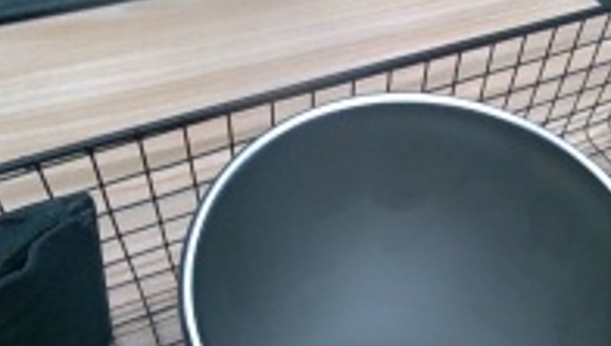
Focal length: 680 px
1. what is distance of the point at x=4, y=269 to the camera
Approximately 7.0 centimetres.
2. I'm trying to tell which is farther from the camera, the point at x=459, y=107 or the point at x=85, y=60.
The point at x=85, y=60.
3. How far into the scene is the point at x=76, y=70, counting from the camera?
Depth: 31.1 centimetres.
4. Which has the larger depth value, the point at x=148, y=235 or the point at x=596, y=32?
The point at x=596, y=32 sits farther back.
5. Estimate the camera's range to the point at x=266, y=14.
Approximately 34.0 centimetres.
6. So how far is the point at x=76, y=70 from the point at x=85, y=60?
Somewhere around 0.7 centimetres.
